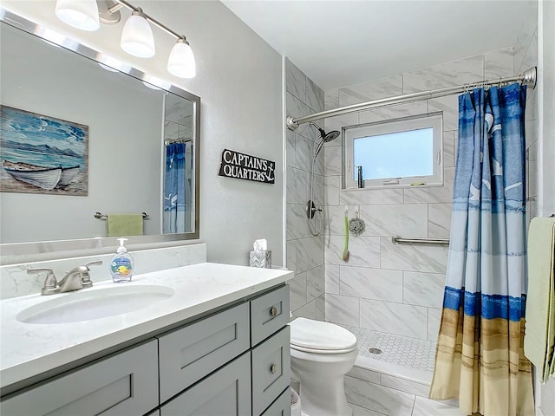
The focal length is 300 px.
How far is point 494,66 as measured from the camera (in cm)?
227

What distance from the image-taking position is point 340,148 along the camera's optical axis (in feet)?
9.53

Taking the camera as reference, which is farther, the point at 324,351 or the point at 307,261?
the point at 307,261

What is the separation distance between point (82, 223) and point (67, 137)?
306 millimetres

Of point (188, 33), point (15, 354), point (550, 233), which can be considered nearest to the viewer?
point (15, 354)

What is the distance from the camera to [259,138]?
6.72ft

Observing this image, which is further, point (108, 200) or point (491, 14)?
point (491, 14)

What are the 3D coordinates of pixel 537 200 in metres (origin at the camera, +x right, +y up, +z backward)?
(1.42, 0.04, -1.64)

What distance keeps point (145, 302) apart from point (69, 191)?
47 centimetres

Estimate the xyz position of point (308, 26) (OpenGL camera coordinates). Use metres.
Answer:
(0.20, 1.19, -1.96)

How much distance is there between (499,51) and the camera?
2.25m

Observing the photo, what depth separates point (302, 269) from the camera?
99.4 inches

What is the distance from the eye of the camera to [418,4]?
5.79 ft

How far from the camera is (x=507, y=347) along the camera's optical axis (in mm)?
1651

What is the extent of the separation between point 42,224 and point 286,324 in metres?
0.95

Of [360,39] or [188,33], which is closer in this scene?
[188,33]

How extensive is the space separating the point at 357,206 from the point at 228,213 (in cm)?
146

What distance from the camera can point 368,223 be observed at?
2.74 meters

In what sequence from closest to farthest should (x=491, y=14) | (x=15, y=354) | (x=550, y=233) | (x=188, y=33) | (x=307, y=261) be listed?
(x=15, y=354) < (x=550, y=233) < (x=188, y=33) < (x=491, y=14) < (x=307, y=261)

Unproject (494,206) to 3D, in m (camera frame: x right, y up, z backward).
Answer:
(1.23, 0.01, -1.70)

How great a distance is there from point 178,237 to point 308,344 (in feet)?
3.03

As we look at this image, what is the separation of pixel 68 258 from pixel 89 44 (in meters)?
0.79

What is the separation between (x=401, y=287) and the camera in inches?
102
